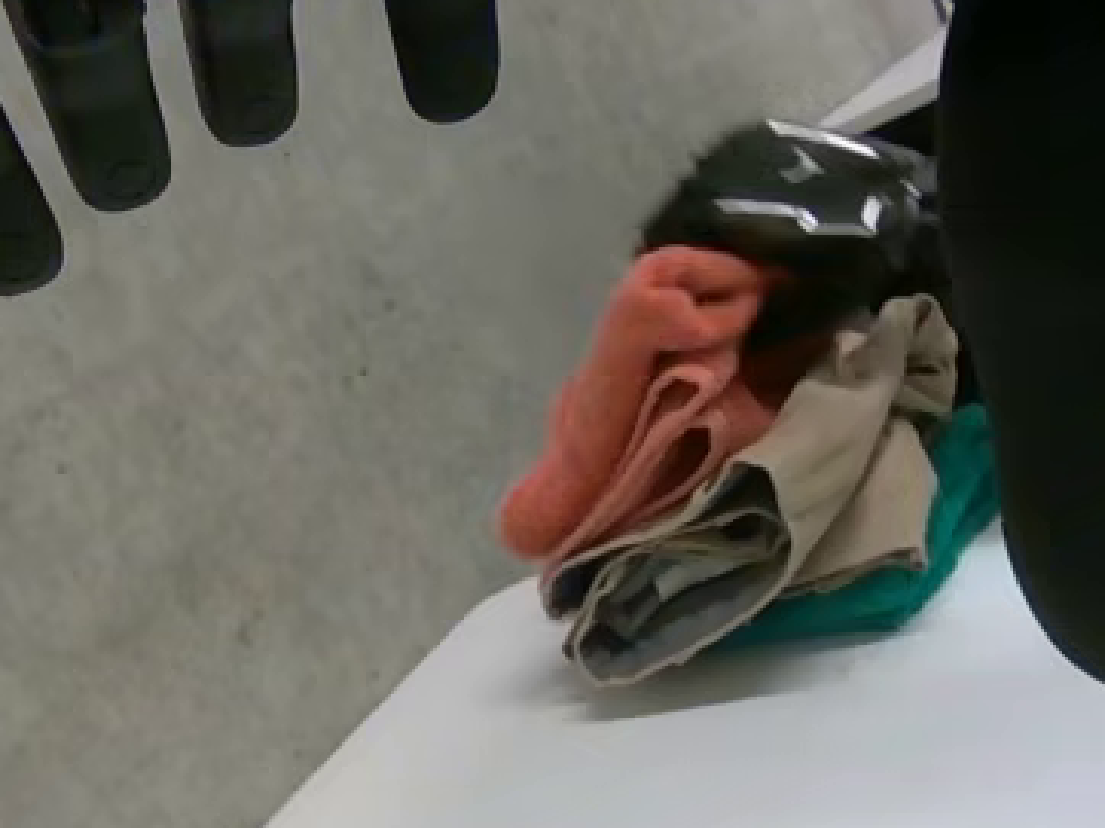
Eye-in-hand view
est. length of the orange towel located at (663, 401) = 15.8 cm.
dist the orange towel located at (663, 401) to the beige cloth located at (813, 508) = 9.1 cm.
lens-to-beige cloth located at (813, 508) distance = 53.9 cm.
